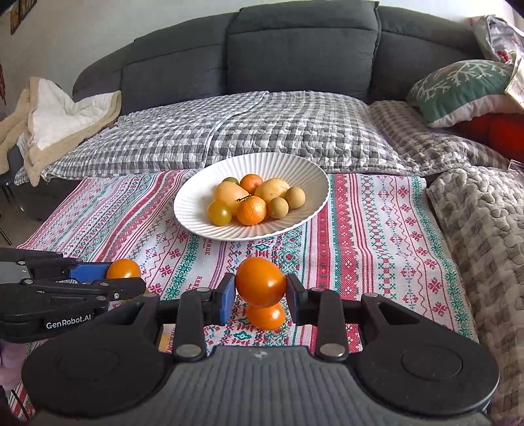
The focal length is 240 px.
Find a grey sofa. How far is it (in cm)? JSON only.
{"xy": [295, 49], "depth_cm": 68.6}
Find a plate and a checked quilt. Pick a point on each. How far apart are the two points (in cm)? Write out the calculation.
Plate: at (187, 210), depth ≈ 31.2 cm
Checked quilt: at (246, 131), depth ≈ 44.8 cm
Difference across the image ≈ 17.4 cm
Depth difference = 44.8 - 31.2 = 13.6 cm
Straight-line distance = √(difference across the image² + depth difference²) = √(17.4² + 13.6²) = 22.1 cm
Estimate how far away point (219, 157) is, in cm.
44.3
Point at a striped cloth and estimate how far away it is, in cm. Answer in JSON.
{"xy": [377, 229], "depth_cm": 27.8}
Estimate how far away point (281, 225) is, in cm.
26.7
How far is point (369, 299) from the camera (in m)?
0.085
